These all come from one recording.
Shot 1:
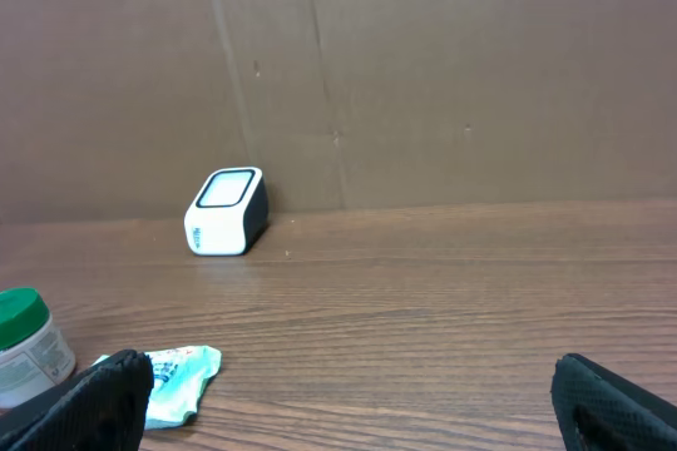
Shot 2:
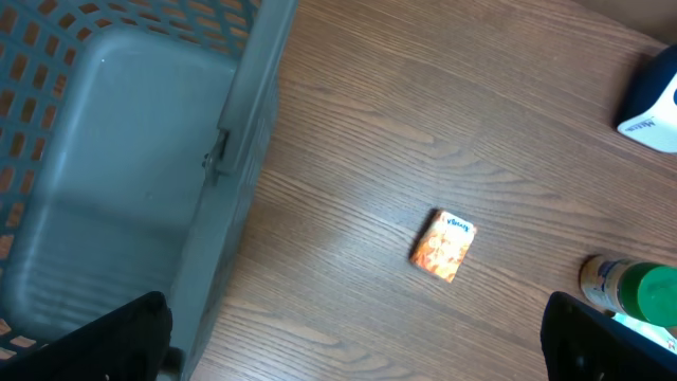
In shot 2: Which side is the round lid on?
right

